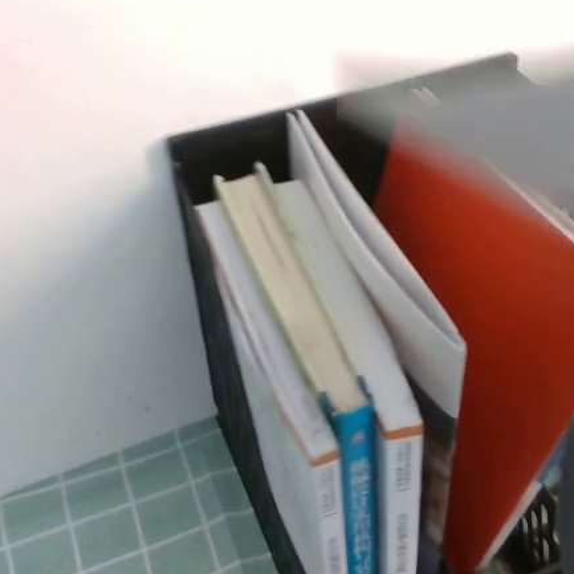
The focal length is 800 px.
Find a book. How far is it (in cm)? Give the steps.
Position in the image: (249, 199)
Opposite edges: (251, 176), (377, 537)
Apparent size = √((377 − 251)² + (537 − 176)²) = 382 px
Actual size ≈ 22.2 cm
Depth = focal length × actual size / apparent size = 800 × 22.2 / 382 = 46.5 cm
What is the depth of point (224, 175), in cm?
51.6
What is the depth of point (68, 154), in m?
0.478
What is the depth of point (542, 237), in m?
0.445
